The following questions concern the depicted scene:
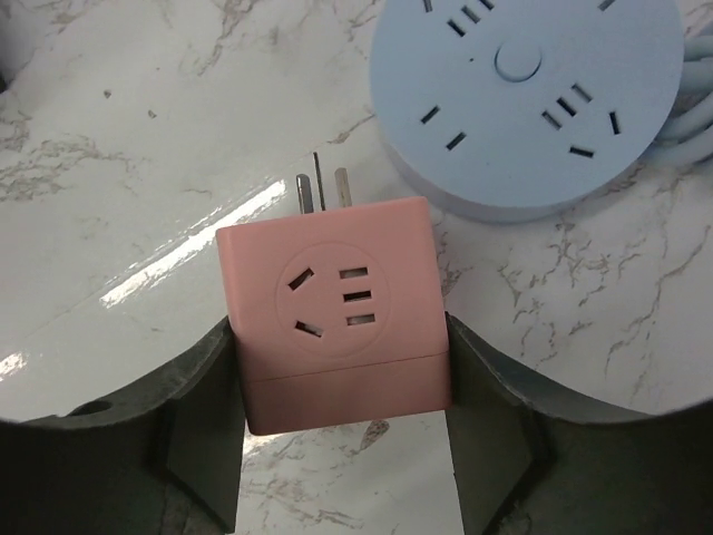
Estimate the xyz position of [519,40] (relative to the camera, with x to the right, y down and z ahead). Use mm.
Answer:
(55, -76, 143)

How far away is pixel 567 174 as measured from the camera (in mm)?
140

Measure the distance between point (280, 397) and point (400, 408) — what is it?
3.3 cm

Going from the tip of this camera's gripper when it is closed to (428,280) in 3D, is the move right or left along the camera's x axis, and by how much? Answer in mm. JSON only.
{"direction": "right", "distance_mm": 22}

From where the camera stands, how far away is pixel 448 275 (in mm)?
176

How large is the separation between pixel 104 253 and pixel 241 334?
0.342ft

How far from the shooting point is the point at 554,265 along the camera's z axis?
17.3 centimetres

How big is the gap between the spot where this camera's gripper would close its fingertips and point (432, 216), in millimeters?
61

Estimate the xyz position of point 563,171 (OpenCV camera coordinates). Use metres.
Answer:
(0.068, -0.032, 0.141)

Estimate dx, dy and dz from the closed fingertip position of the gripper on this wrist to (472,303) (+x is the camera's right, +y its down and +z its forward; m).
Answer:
(0.049, -0.007, 0.026)

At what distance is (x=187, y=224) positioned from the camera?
7.30 inches

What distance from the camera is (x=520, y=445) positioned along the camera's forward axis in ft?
0.254

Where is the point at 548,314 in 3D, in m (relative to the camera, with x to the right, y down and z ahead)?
(0.077, 0.018, 0.173)

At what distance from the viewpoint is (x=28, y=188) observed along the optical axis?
0.192m

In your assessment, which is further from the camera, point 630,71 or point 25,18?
point 25,18

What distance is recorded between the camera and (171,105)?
7.35 inches

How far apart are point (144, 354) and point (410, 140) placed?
0.463 feet

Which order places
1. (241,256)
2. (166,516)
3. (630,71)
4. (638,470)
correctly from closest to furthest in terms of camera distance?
(638,470) < (166,516) < (241,256) < (630,71)

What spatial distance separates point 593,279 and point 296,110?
0.454 ft

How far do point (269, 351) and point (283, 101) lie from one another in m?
0.113

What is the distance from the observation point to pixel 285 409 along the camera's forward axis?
4.70 inches

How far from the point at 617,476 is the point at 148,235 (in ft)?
0.607

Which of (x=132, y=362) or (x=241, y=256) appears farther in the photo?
(x=132, y=362)

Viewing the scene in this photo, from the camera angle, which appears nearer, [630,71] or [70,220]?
[630,71]

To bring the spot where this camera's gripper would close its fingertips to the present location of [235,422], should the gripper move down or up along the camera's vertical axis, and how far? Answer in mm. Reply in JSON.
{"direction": "down", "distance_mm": 22}

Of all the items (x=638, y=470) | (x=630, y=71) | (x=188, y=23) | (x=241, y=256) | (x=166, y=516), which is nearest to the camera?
(x=638, y=470)

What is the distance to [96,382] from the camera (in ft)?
0.617
